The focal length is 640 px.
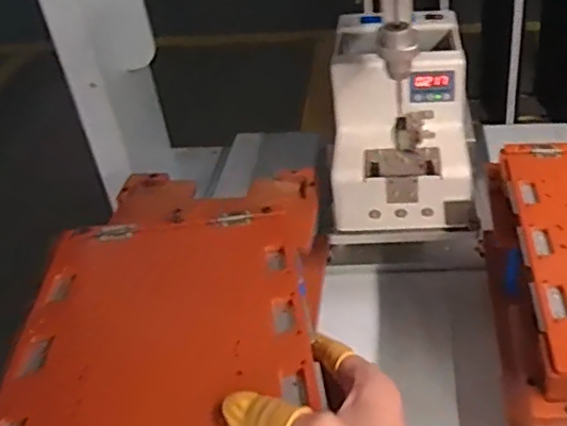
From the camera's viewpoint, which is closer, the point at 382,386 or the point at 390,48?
the point at 382,386

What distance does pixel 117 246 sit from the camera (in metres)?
0.49

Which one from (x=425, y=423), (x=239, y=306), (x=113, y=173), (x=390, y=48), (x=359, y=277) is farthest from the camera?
(x=113, y=173)

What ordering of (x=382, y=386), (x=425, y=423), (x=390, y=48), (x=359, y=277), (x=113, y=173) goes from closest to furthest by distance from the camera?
(x=382, y=386) → (x=390, y=48) → (x=425, y=423) → (x=359, y=277) → (x=113, y=173)

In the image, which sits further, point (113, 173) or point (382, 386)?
point (113, 173)

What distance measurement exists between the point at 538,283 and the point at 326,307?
0.24 meters

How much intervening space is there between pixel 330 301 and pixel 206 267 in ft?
0.74

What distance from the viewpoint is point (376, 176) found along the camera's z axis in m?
0.59

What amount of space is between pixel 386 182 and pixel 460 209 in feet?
0.25

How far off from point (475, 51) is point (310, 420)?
170.8cm

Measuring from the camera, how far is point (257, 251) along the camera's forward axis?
0.47 meters

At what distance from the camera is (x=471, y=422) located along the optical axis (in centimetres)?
57.7

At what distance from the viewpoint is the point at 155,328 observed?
0.41 m

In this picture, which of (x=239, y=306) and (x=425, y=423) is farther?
(x=425, y=423)

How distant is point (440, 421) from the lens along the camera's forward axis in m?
0.58

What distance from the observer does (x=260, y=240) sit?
0.48 m

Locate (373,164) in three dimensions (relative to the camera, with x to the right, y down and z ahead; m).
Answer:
(0.083, -0.045, 0.586)

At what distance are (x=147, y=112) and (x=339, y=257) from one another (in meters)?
0.32

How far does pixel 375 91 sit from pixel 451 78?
2.97 inches

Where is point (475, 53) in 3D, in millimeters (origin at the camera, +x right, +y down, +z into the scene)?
(575, -475, 1817)

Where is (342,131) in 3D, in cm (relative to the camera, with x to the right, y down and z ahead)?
(5.9, -8.0, 62.4)

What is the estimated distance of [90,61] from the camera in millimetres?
716

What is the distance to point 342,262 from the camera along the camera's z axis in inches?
28.54
